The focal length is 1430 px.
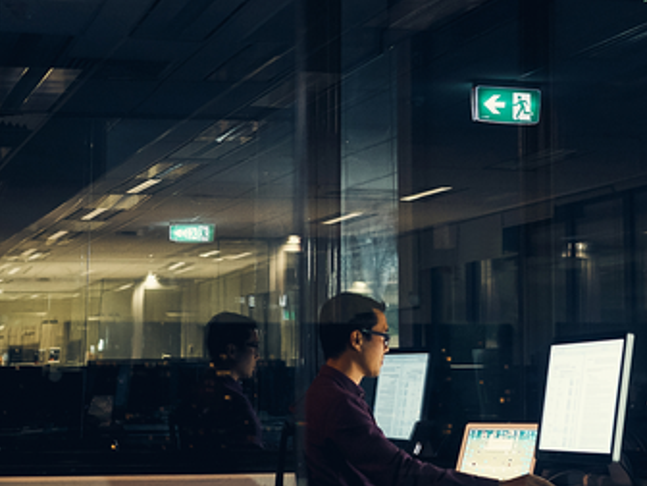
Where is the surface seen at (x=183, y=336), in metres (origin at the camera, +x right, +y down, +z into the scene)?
(-0.52, 0.35, 5.49)

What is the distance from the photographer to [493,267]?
17.8ft

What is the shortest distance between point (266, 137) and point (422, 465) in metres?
1.80

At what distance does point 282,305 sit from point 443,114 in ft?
3.22

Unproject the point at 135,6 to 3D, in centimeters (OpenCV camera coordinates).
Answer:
(-74, -94, 575)

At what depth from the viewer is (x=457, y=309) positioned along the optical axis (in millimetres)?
5262

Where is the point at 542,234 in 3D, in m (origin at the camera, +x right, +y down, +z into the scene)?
(0.84, -0.03, 5.46)

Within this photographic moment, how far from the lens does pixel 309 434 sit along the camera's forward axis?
4.37 metres

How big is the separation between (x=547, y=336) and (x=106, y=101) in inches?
74.9

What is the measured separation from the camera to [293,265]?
550 centimetres

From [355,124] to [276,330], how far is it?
34.2 inches

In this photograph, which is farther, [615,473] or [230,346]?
[230,346]

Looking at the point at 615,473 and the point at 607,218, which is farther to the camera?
the point at 607,218

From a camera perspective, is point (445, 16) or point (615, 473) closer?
point (615, 473)

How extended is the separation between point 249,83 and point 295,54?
0.88ft

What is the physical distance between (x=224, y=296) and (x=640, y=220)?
1.59 metres

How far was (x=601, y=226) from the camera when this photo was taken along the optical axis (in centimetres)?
524

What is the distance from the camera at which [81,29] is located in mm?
5618

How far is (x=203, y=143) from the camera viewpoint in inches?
220

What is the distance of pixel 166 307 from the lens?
5471mm

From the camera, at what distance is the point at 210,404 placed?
5.63 metres
